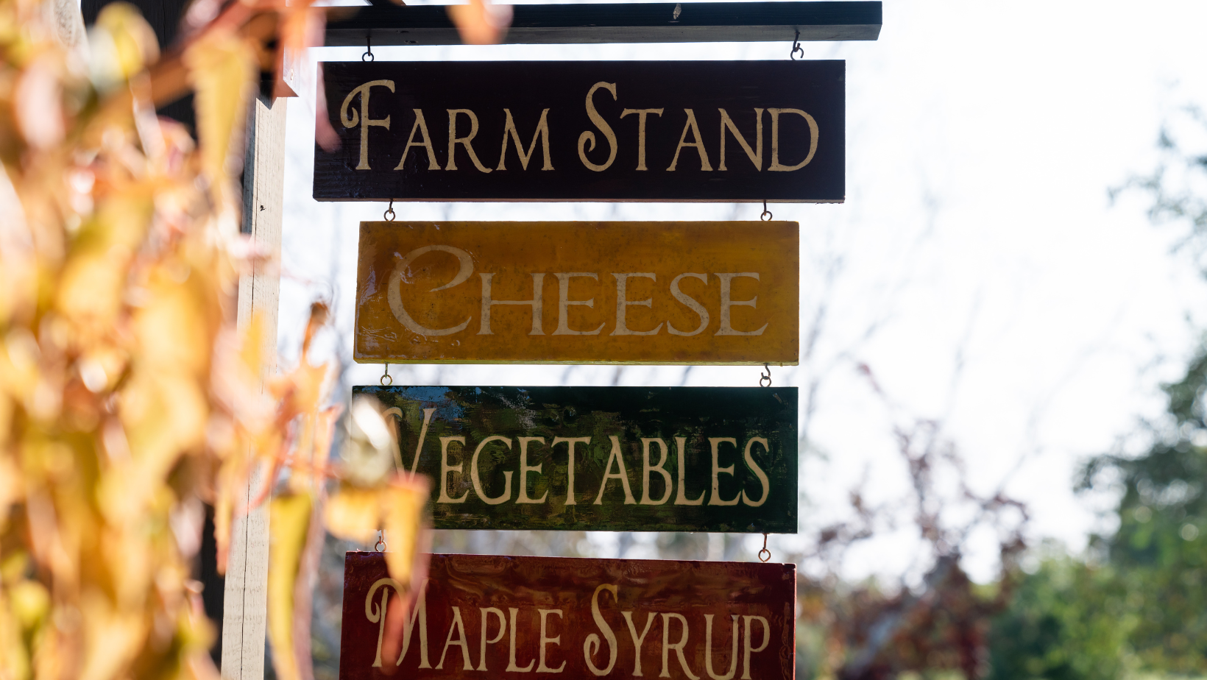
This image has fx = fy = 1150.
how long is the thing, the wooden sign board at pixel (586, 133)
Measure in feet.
Looks like 1.9 feet.
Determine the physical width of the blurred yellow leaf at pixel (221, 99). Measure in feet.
That'd be about 0.1 feet.
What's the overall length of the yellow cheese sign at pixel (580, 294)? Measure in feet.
Approximately 1.6 feet.
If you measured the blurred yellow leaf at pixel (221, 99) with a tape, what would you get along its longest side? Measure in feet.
close to 0.3 feet
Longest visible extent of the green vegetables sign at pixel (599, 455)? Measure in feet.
1.4 feet end to end.
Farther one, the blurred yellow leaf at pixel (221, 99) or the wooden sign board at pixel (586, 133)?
My answer is the wooden sign board.
